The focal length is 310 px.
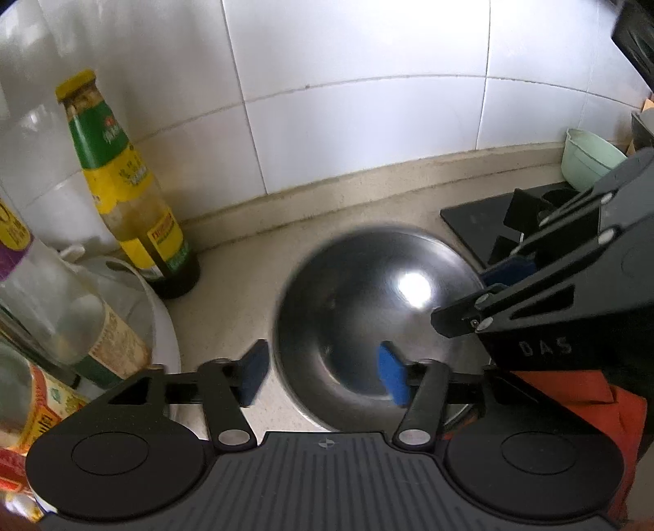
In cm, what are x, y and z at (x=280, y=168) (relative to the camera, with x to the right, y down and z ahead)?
(-5.1, -12.3, 33.8)

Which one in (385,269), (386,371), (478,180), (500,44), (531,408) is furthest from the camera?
(478,180)

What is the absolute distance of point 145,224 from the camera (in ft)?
0.81

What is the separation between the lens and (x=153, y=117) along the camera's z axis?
24.1cm

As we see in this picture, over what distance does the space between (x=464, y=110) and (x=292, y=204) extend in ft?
0.88

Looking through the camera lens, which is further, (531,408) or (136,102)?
(136,102)

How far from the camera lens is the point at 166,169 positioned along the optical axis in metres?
0.29

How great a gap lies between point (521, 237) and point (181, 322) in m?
0.41

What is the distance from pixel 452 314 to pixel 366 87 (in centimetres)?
27.6

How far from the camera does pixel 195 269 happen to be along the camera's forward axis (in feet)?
1.07

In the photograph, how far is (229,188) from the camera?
335 mm

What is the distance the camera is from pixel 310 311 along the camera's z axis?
0.456ft

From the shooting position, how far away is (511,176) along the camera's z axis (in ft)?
1.35

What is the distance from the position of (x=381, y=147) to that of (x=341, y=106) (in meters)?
0.08

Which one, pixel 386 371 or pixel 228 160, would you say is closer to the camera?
pixel 386 371

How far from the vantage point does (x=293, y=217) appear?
14.84 inches

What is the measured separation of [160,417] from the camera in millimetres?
62

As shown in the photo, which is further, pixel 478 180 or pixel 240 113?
pixel 478 180

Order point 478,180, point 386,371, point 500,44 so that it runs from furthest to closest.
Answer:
1. point 478,180
2. point 500,44
3. point 386,371

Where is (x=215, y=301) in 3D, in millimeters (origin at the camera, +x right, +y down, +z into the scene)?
(-118, 30, 316)

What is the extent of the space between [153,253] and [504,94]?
1.623 ft

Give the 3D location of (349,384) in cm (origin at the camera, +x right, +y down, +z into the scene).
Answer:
(1.3, 5.5, 14.3)

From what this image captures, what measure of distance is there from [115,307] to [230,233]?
0.17 meters
